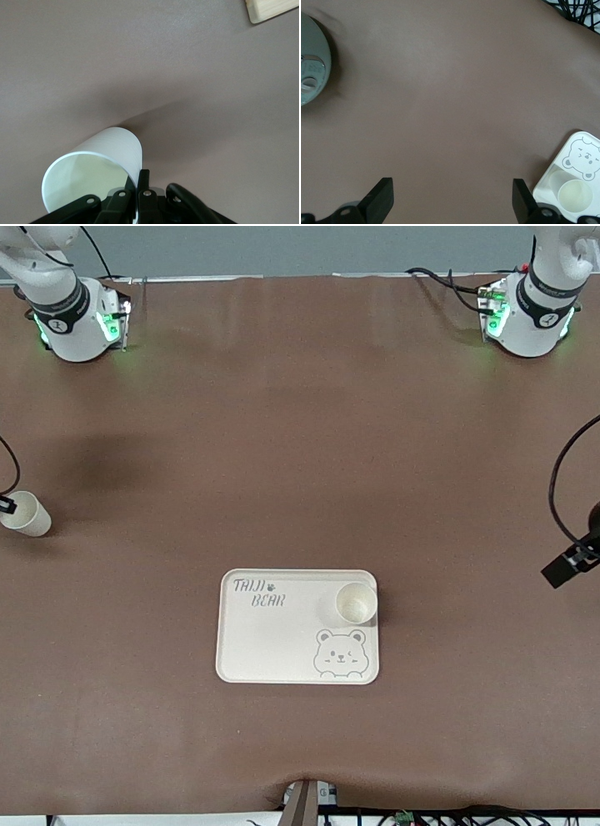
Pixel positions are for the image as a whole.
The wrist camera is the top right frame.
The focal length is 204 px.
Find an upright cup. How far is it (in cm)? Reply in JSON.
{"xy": [575, 194], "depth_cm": 46.6}
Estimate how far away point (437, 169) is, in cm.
52.8
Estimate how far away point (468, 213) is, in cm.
53.5
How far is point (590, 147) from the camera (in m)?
0.504
